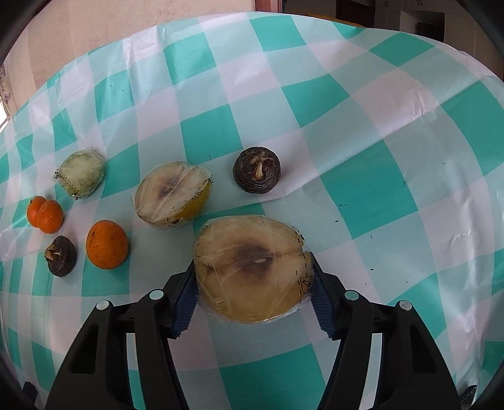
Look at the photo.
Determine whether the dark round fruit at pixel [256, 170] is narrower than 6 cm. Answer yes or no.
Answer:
yes
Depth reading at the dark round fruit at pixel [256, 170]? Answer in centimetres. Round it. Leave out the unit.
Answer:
15
